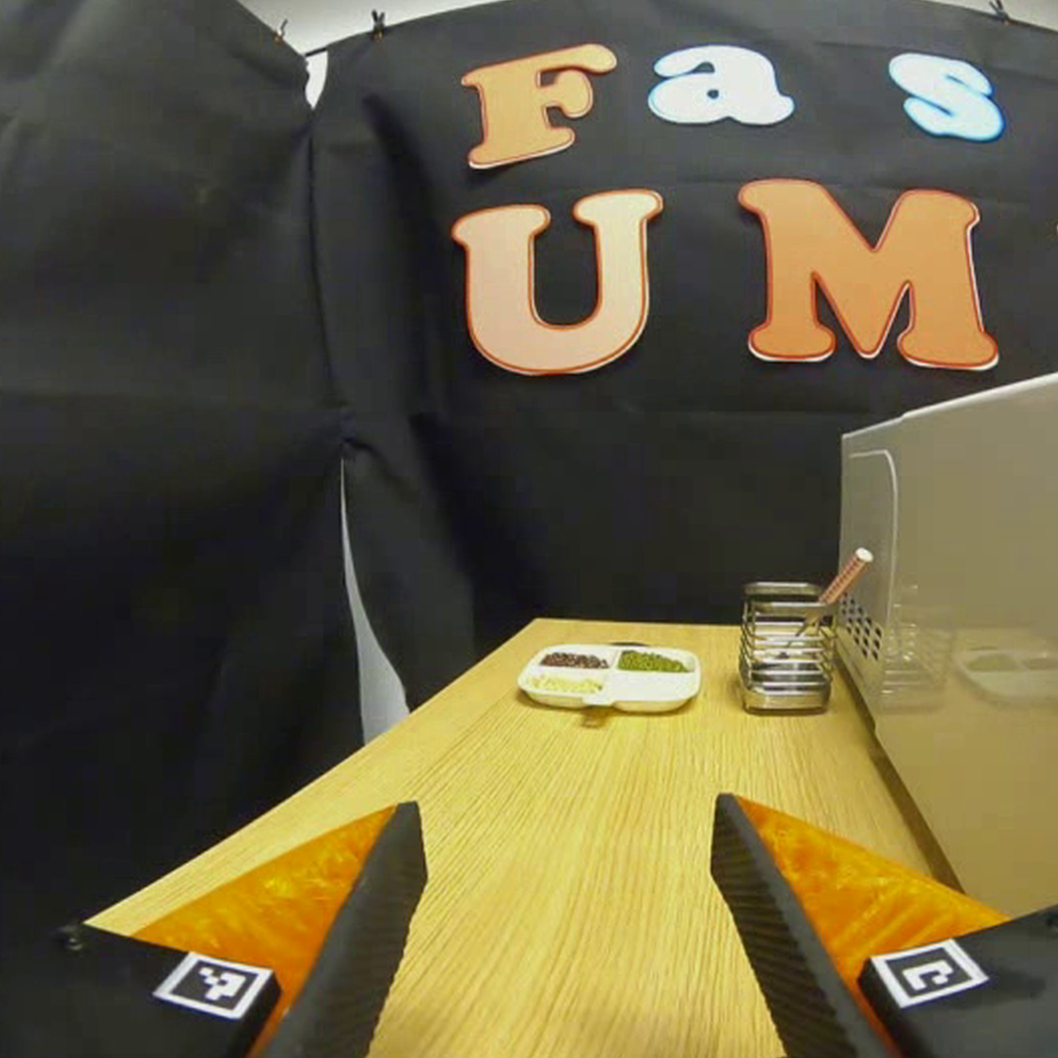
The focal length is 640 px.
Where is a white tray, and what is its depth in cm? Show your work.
Position in the image: (641, 691)
Opposite edges: (518, 678), (701, 678)
Size in pixels = 701 - 518 = 183 px
Actual size ~ 16.5 cm
Depth = focal length * actual size / size in pixels = 640 * 16.5 / 183 = 57.7 cm
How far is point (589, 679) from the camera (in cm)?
55.8
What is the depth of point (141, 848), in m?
0.59
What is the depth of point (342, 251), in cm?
95.5
